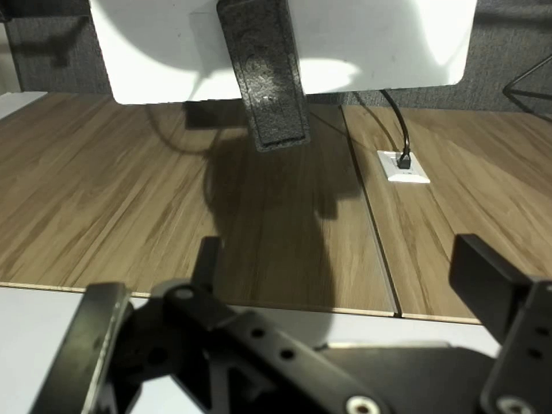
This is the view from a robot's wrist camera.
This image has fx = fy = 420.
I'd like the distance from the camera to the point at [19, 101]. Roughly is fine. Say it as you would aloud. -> one hundred thirty-one centimetres
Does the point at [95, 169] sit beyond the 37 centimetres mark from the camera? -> yes
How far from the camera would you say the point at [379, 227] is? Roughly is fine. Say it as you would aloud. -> seventy-two centimetres
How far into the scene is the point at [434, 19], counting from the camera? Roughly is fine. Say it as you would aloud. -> thirty-three centimetres
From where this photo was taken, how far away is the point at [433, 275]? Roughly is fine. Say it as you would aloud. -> sixty-one centimetres
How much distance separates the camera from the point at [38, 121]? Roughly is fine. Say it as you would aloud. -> one hundred sixteen centimetres
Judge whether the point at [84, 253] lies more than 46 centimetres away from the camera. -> yes
